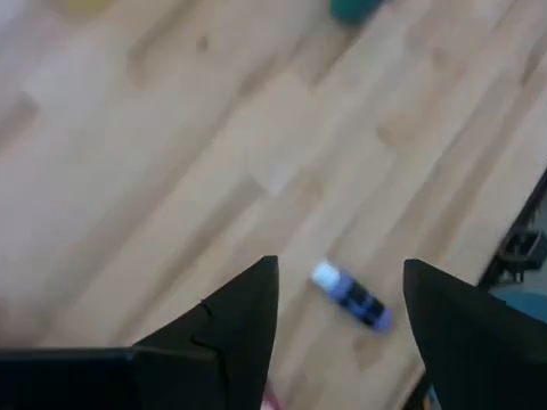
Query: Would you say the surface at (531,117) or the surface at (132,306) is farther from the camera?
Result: the surface at (531,117)
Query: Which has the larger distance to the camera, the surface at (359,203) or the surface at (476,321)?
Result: the surface at (359,203)
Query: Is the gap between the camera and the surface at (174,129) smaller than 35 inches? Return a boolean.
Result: true
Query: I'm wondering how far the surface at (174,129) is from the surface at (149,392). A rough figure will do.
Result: 15 inches
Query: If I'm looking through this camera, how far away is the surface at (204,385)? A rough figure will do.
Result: 2 inches
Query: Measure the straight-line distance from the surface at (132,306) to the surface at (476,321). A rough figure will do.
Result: 15 inches
